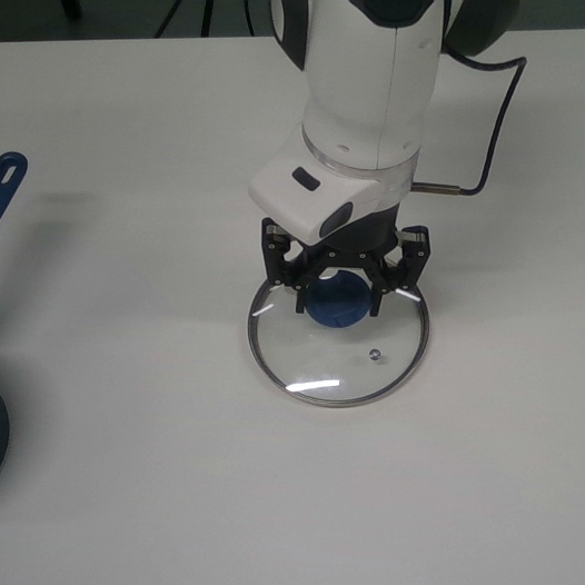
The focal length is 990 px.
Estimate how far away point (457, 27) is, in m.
0.710
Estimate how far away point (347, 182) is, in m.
0.700
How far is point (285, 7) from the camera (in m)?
0.663
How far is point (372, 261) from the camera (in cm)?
82.7
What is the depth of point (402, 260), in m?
0.871
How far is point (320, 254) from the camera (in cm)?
82.0
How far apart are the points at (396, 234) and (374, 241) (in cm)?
5.0
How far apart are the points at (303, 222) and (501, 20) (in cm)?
20.6
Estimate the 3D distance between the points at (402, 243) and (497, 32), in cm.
18.8
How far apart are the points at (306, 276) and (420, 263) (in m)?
0.098
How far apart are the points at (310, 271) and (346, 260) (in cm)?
3.1
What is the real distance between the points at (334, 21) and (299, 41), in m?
0.071
